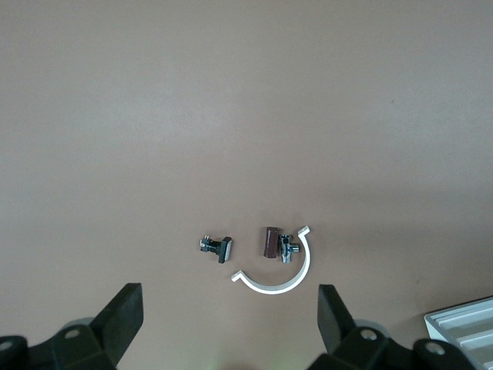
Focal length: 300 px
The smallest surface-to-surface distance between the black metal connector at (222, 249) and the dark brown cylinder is 70 mm.
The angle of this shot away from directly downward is 8°.
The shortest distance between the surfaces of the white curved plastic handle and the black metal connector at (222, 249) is 37 mm.
